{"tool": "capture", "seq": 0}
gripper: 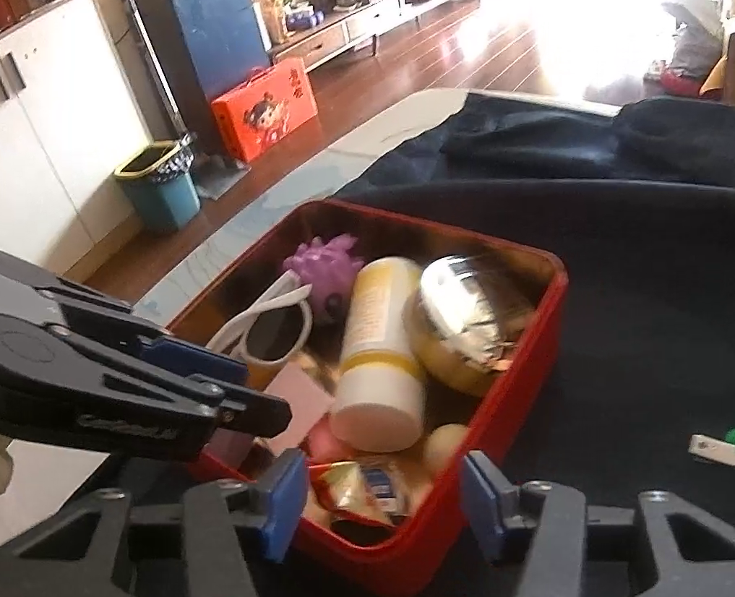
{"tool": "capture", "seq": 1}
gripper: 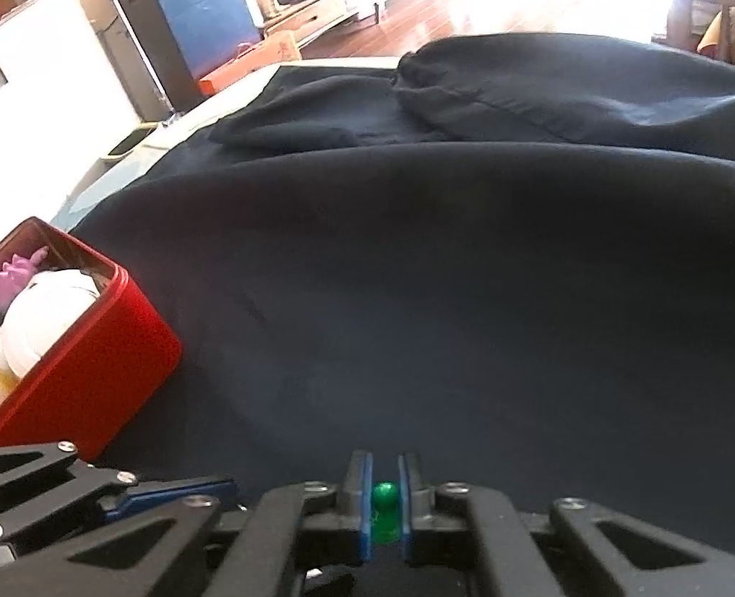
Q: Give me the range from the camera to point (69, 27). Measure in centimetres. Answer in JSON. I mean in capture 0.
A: {"value_cm": 150.8}
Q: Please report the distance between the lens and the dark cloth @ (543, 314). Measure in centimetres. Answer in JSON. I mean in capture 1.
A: {"value_cm": 22.6}
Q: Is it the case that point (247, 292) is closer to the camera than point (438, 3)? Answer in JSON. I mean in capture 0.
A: {"value": true}
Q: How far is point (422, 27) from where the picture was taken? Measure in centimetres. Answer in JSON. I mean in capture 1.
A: {"value_cm": 278.6}
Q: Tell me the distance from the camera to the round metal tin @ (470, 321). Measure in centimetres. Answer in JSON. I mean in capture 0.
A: {"value_cm": 25.8}
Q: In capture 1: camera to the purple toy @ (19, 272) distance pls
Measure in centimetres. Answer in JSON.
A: {"value_cm": 30.1}
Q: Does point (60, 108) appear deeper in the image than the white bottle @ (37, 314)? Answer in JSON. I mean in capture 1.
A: {"value": true}
